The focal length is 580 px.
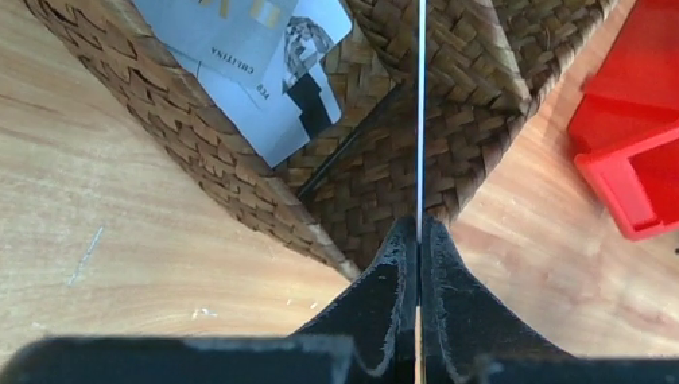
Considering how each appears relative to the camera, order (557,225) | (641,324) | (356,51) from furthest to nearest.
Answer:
(641,324) > (557,225) > (356,51)

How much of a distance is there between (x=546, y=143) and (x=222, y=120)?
0.896 feet

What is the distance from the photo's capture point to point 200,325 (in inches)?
9.80

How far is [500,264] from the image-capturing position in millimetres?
368

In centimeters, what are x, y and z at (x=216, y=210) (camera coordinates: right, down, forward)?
(-4.7, 0.7, 23.9)

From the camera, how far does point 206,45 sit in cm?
21.2

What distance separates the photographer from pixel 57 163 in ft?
0.66

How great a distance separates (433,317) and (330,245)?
8.8cm

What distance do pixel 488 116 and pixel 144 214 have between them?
0.13m

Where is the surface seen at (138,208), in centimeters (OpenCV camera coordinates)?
(-7.1, 0.5, 22.0)

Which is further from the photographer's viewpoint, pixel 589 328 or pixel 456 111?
pixel 589 328

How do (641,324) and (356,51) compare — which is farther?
(641,324)

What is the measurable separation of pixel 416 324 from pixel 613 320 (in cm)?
48.6

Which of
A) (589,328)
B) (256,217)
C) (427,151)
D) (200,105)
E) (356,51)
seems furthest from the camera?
(589,328)

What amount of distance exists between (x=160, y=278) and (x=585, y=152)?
26.7 centimetres

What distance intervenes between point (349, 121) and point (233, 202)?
77 millimetres

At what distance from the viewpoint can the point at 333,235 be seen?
0.22m

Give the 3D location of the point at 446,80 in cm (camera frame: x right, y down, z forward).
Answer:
(4.5, -4.7, 23.7)

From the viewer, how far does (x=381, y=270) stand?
10.8 cm

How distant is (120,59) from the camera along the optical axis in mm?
151

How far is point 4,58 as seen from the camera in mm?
184

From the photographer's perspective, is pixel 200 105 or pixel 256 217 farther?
pixel 256 217

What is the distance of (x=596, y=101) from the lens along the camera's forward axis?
36.3 cm
